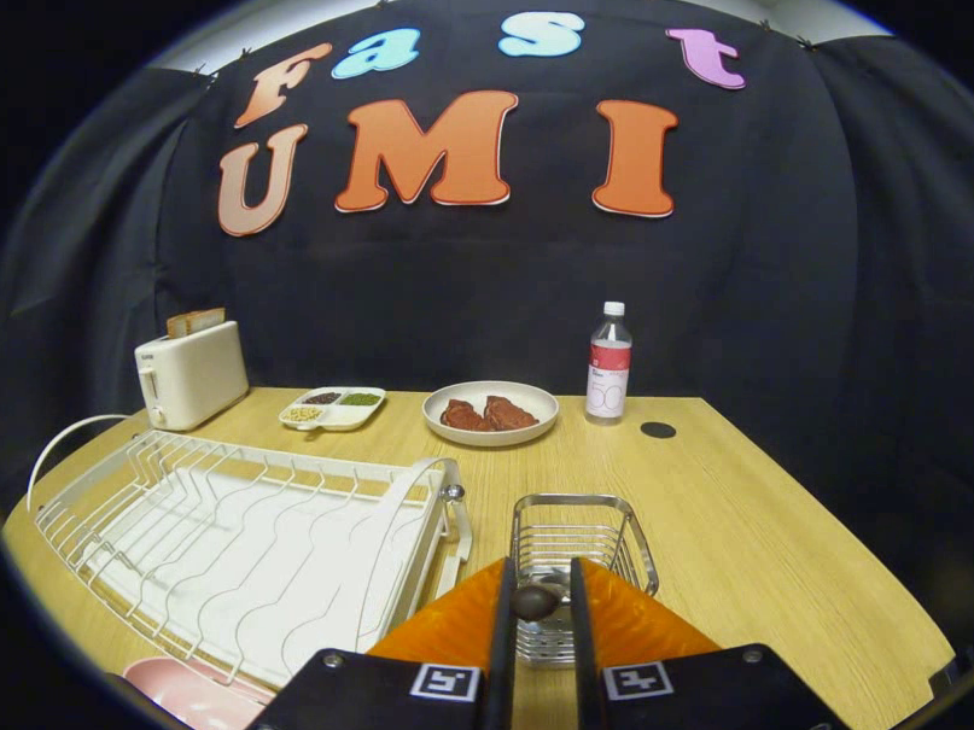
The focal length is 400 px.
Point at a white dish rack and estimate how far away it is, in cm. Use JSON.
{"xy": [252, 552], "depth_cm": 24.1}
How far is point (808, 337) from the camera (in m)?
0.675
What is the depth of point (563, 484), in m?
0.400
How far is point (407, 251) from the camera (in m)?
0.648
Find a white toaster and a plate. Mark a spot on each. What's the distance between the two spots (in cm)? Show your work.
White toaster: at (204, 395), depth ≈ 46.4 cm
Plate: at (472, 391), depth ≈ 62.1 cm
Difference across the image ≈ 43.1 cm
Depth difference = 62.1 - 46.4 = 15.7 cm
Straight-line distance = √(difference across the image² + depth difference²) = √(43.1² + 15.7²) = 45.9 cm
